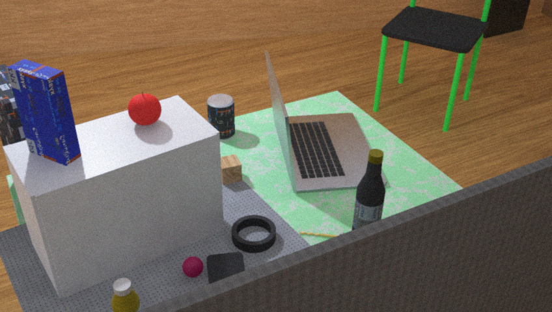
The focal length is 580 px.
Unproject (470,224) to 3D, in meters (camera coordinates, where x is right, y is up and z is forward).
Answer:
(0.300, -0.106, 0.891)

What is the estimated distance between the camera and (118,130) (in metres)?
1.168

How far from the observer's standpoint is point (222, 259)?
1220mm

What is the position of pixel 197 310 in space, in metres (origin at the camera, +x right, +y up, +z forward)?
(-0.093, -0.183, 0.685)

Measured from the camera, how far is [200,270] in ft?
3.840

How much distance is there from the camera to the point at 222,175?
1.427 metres

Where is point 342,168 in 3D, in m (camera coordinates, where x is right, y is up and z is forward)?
(0.172, -0.033, 1.490)

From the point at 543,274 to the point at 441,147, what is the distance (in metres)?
1.745

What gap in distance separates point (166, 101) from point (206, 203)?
0.243m

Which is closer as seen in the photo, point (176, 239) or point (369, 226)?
point (369, 226)

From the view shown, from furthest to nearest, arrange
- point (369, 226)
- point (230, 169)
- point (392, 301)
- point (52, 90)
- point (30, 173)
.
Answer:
point (230, 169) → point (30, 173) → point (52, 90) → point (392, 301) → point (369, 226)

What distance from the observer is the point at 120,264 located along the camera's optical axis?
1.182m

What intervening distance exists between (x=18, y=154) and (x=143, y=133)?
235 mm

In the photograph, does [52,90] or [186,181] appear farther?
[186,181]

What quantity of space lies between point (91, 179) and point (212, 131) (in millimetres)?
258

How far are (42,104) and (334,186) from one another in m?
0.712

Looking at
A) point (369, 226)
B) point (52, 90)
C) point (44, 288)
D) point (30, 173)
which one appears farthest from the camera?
point (44, 288)

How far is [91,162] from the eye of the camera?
1.078 m

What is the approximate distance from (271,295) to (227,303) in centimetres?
6.4

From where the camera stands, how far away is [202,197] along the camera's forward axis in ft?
4.017

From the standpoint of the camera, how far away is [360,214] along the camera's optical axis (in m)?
1.226

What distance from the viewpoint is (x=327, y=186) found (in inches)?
56.15

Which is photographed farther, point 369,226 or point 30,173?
point 30,173
